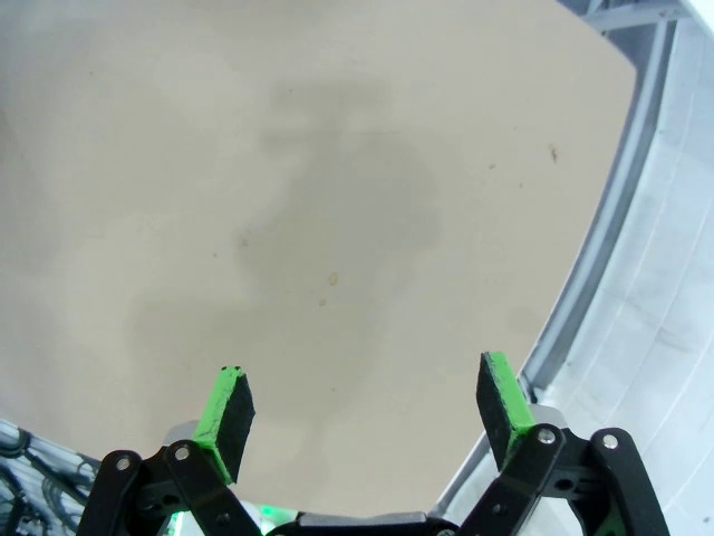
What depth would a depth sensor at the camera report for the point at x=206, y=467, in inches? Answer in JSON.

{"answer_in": 3.4}

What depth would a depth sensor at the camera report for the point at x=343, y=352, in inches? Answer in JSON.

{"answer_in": 13.9}

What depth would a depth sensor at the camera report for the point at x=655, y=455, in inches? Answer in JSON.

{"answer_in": 35.9}

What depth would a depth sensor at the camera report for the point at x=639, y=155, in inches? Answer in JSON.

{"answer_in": 47.2}

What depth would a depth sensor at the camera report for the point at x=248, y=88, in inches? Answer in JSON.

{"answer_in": 10.6}

